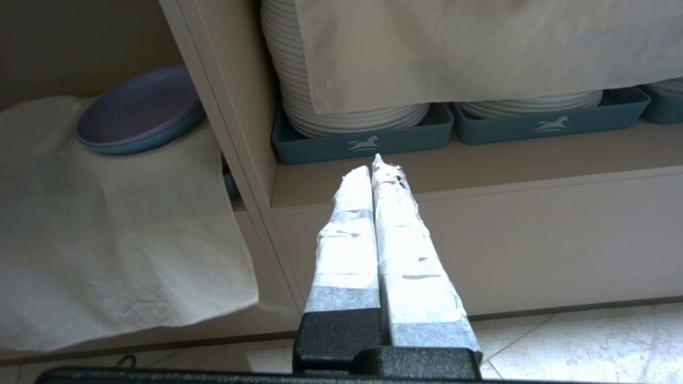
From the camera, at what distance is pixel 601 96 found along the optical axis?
477 millimetres

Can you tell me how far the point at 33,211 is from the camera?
0.441 m

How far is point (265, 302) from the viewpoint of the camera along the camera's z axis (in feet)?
1.970

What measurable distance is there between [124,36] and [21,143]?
0.254m

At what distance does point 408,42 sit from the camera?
39.8cm

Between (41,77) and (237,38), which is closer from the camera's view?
(237,38)

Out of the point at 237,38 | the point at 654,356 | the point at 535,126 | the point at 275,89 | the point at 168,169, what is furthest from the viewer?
the point at 654,356

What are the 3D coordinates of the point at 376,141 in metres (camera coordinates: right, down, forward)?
(0.047, -0.075, 0.487)

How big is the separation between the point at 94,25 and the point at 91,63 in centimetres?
7.9

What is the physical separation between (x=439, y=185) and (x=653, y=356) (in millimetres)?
568

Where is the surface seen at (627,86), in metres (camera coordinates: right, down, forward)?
(0.412, -0.156, 0.493)

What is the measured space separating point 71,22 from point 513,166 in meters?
0.769

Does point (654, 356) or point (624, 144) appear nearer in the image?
point (624, 144)

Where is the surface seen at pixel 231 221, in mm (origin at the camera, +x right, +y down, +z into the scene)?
(-148, 36, 454)

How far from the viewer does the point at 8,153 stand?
0.488m

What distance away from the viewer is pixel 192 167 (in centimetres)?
43.7

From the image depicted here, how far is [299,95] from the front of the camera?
0.470 meters

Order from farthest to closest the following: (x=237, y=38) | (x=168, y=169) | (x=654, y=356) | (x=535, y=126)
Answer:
1. (x=654, y=356)
2. (x=535, y=126)
3. (x=168, y=169)
4. (x=237, y=38)

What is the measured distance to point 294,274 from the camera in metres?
0.547

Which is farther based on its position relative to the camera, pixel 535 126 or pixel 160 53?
pixel 160 53

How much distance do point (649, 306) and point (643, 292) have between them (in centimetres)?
6.0

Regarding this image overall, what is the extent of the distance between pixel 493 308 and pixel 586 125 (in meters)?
0.365

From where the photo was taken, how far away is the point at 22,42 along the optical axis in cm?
62.1
